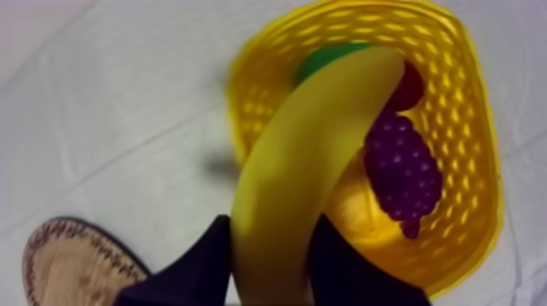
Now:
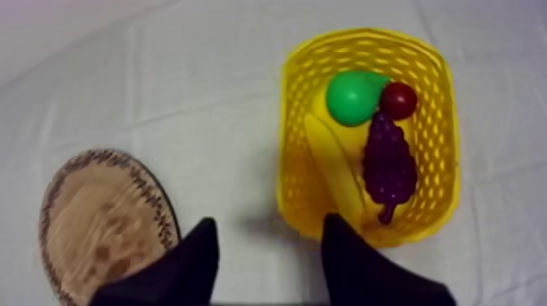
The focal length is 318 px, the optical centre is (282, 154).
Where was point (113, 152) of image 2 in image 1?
[66, 222]
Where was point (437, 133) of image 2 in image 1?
[458, 122]
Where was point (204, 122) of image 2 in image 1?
[151, 162]
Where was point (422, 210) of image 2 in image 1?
[449, 220]
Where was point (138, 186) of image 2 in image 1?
[105, 256]
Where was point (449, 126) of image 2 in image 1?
[478, 116]
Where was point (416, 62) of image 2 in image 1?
[416, 26]
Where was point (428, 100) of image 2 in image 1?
[438, 74]
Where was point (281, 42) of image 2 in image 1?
[217, 30]
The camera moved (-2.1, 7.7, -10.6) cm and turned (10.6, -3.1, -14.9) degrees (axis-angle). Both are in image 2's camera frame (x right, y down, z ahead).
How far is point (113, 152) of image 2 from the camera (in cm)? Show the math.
Match in image 1: (66, 222)
Lens distortion: too large to triangulate
Depth by eye ≈ 42.9 cm
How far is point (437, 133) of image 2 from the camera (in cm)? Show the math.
Match in image 1: (458, 122)
Lens distortion: too large to triangulate
Depth by eye ≈ 32.4 cm
